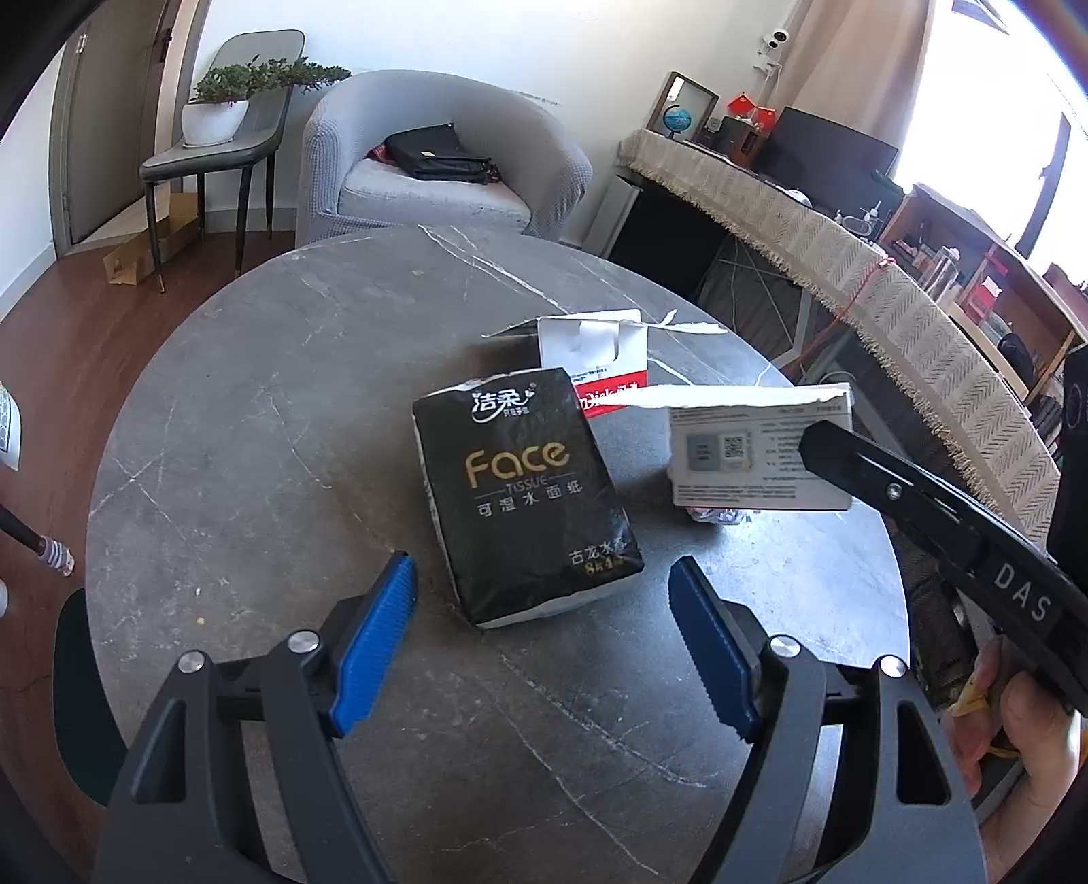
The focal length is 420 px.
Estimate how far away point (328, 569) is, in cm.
11.3
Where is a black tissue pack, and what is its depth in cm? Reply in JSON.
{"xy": [523, 490], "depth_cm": 11.7}
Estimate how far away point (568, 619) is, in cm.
13.0
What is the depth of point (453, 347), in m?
0.204
